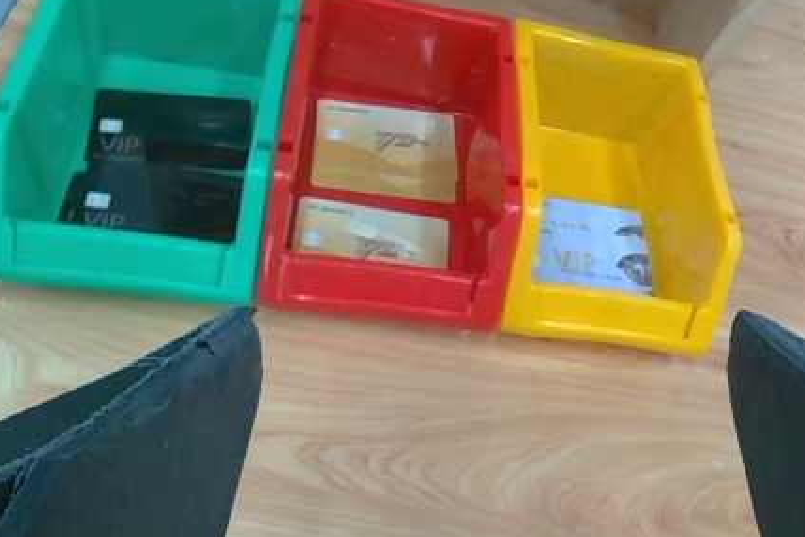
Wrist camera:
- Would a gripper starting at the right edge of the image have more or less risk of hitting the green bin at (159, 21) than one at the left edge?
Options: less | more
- less
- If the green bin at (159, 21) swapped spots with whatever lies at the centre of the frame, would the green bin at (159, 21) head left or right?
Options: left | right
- right
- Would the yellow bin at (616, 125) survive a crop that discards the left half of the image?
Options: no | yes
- yes
